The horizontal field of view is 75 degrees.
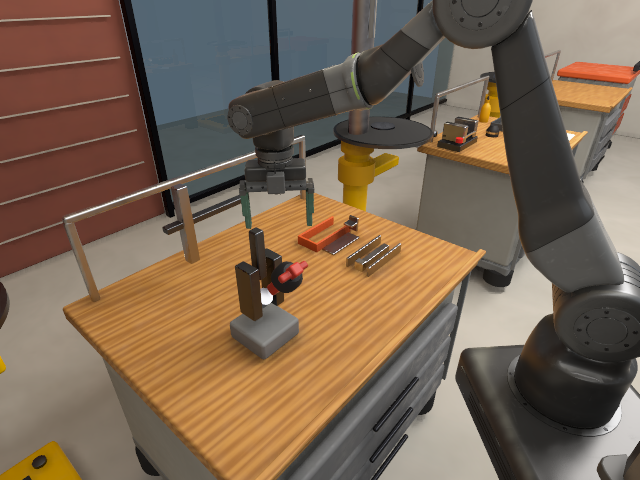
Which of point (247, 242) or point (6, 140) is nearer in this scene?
point (247, 242)

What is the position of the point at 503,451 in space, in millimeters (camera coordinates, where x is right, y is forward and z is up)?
(269, 606, -310)

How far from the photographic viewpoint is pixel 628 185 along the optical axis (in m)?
3.595

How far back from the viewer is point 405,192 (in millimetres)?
3465

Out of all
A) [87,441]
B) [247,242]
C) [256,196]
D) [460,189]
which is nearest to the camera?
[247,242]

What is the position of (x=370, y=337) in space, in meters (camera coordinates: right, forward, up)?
(0.122, 1.002, -0.236)

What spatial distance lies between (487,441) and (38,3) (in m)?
2.736

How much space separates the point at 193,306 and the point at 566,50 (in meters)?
5.448

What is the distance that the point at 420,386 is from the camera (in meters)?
1.299

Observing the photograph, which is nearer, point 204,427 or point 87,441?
point 204,427

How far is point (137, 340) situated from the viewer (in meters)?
0.992

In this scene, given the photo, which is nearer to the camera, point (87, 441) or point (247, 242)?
point (247, 242)

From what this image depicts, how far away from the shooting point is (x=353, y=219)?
1.365 m

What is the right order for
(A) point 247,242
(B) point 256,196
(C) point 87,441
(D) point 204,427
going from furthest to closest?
(B) point 256,196 > (C) point 87,441 > (A) point 247,242 > (D) point 204,427

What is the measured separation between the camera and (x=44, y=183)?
2.439 meters

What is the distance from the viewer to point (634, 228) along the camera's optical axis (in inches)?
116.33

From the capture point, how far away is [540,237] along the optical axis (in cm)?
52.2

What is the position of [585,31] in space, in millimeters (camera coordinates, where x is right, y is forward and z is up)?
(2968, 4628, 2331)

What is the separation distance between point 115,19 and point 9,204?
1.229m

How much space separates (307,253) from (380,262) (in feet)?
0.773

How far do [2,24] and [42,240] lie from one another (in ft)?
3.883

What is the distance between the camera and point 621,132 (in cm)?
477.9

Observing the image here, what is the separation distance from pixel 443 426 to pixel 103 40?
8.856 feet
